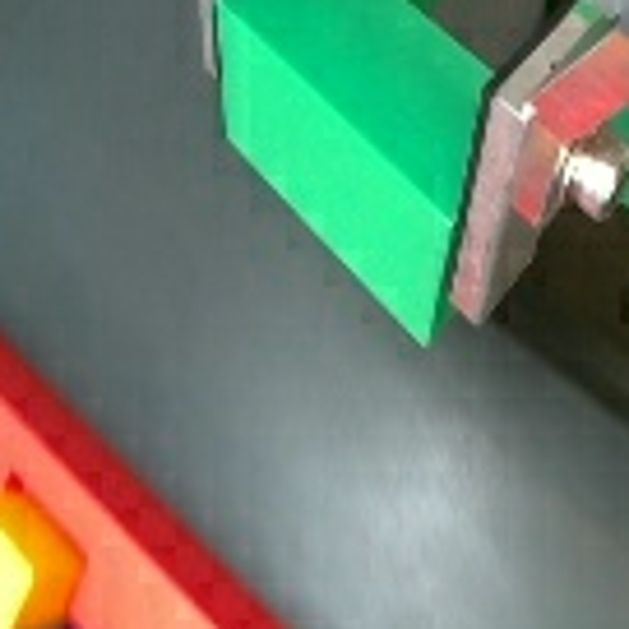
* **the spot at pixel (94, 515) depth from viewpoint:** 255mm
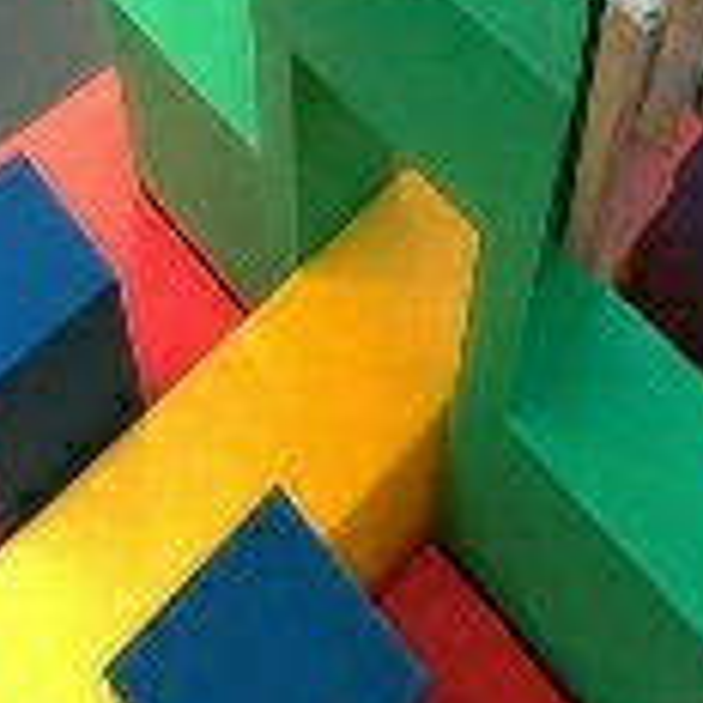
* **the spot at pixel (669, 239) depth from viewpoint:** 202mm
